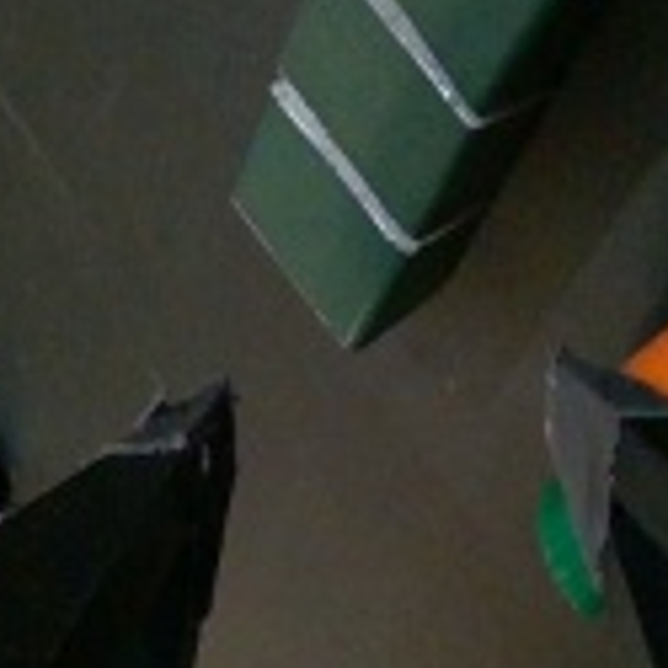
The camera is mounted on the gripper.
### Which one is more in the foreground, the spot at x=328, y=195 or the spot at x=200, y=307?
the spot at x=328, y=195

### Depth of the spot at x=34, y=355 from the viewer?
0.308 m

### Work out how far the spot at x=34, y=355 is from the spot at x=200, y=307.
0.096 m

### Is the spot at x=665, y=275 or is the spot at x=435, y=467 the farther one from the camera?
the spot at x=435, y=467

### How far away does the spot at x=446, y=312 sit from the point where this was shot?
0.192 m

